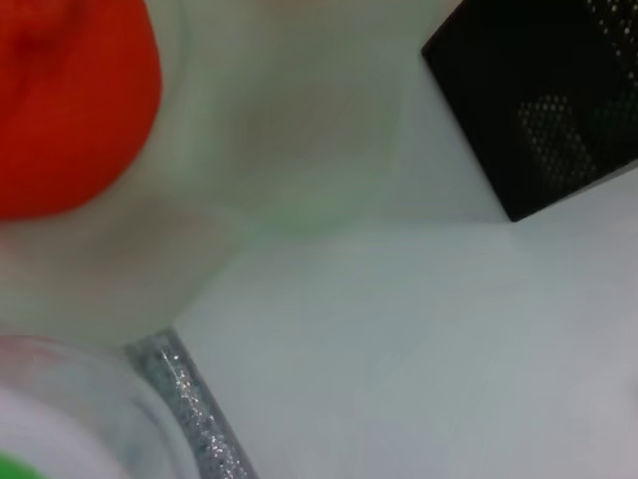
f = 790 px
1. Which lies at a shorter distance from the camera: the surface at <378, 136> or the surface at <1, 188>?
surface at <1, 188>
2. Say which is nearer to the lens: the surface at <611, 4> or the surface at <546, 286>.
surface at <611, 4>
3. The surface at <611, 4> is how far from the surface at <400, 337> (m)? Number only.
0.115
